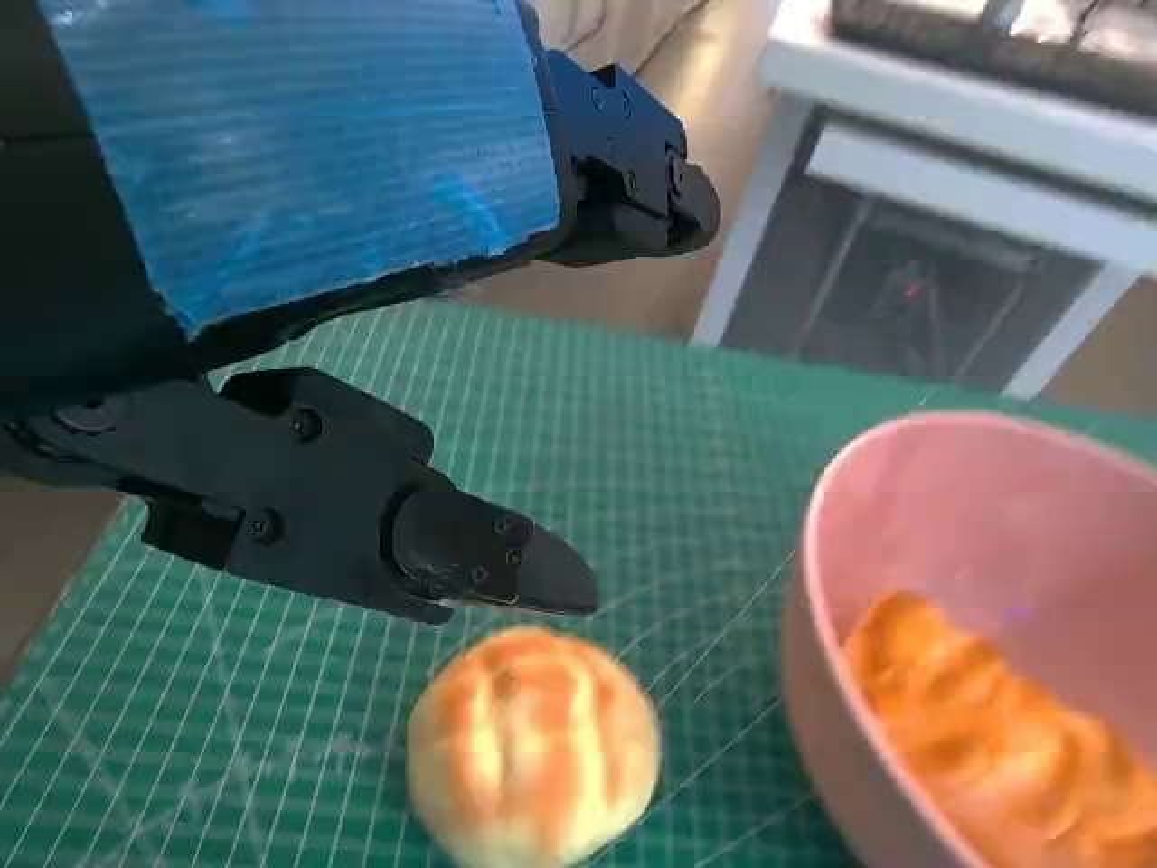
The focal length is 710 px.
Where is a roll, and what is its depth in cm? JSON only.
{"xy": [536, 742], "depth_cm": 20.7}
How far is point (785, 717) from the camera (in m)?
0.275
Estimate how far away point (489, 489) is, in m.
0.328
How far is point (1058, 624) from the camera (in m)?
0.296
